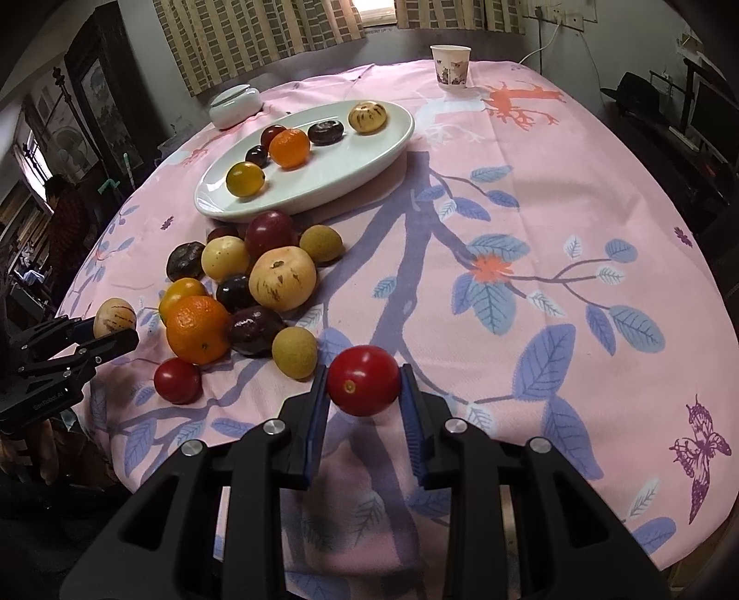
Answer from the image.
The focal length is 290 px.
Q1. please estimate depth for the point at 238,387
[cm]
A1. I'd estimate 15 centimeters.

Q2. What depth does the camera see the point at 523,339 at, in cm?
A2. Approximately 13 centimeters.

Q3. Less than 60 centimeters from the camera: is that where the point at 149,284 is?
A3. yes

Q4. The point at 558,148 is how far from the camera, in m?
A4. It's 0.22 meters away.

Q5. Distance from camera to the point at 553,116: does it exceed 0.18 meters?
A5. yes

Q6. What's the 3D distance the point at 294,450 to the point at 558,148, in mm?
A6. About 339 millimeters apart.

